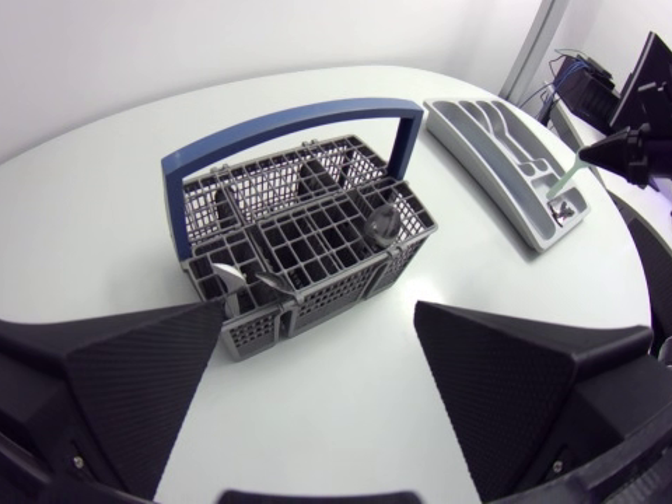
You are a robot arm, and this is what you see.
Between the spot at pixel column 77, row 59 and the spot at pixel column 200, row 409, the one more in the foreground is the spot at pixel column 200, row 409.
Measured point to point, the spot at pixel column 77, row 59 and the spot at pixel column 298, row 280 are 0.575 metres apart.
From where the picture was taken, the spot at pixel column 431, row 48 is about 0.806 metres away.
The 3D distance between the spot at pixel column 431, row 48 and the spot at pixel column 336, row 224 comes to 0.864 metres.
In the depth comparison of the spot at pixel column 217, row 359 and the spot at pixel column 298, row 280, the closer one is the spot at pixel column 298, row 280.
The segment joining the spot at pixel column 200, row 409 and the spot at pixel column 457, row 469 has a length of 0.280 metres.
The distance between the lens and the spot at pixel column 457, row 469 is 0.272 metres.
